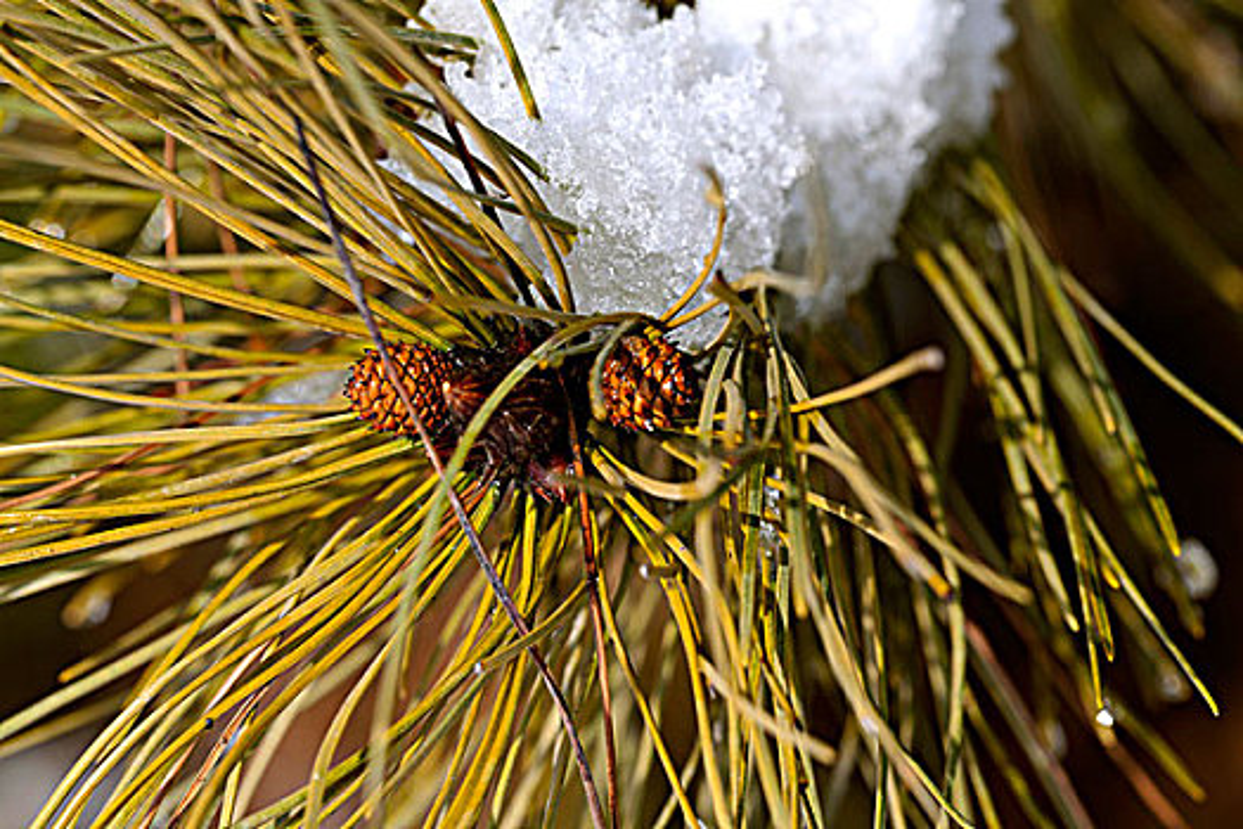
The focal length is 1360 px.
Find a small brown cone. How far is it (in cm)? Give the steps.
Location: (415, 380)
Endpoints: (346, 391), (443, 387)
Size in the image = √((443 − 346)² + (391 − 387)²) = 97 px
Physical size ≈ 1.4 cm
Depth = focal length × physical size ÷ size in the image = 1360 × 1.4 ÷ 97 = 19.6 cm
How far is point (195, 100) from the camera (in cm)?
19.1
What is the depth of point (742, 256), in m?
0.23
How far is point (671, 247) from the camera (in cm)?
22.2
